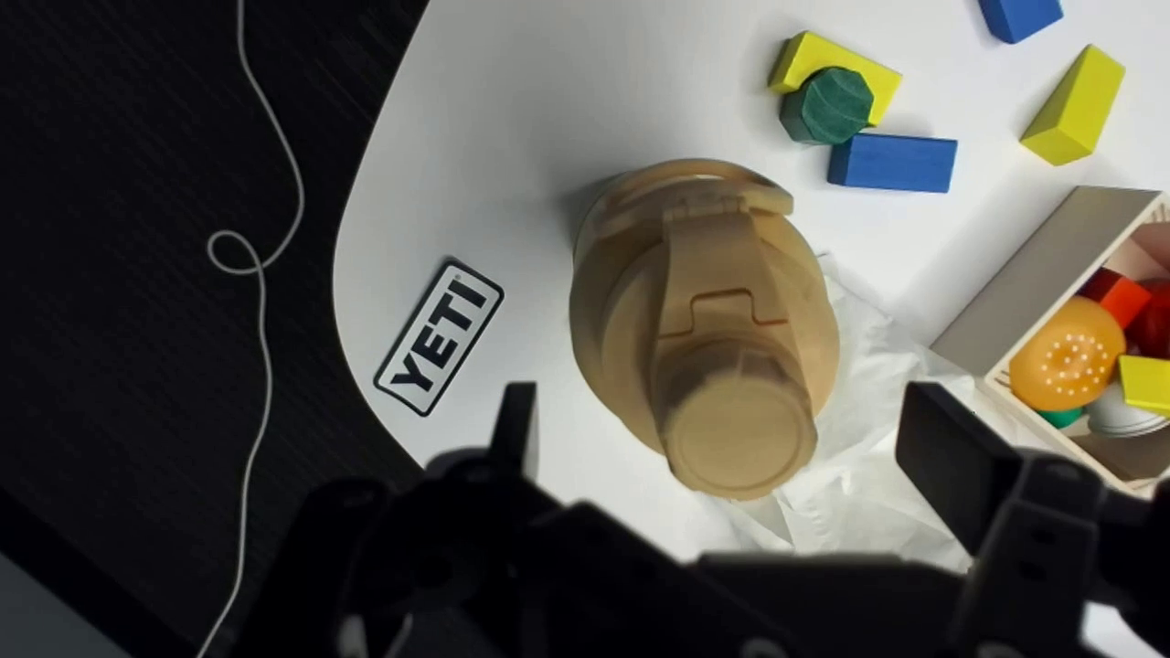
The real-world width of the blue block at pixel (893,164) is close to 3.0 cm.
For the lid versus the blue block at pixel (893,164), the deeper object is the blue block.
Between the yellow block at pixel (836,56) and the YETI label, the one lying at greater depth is the YETI label.
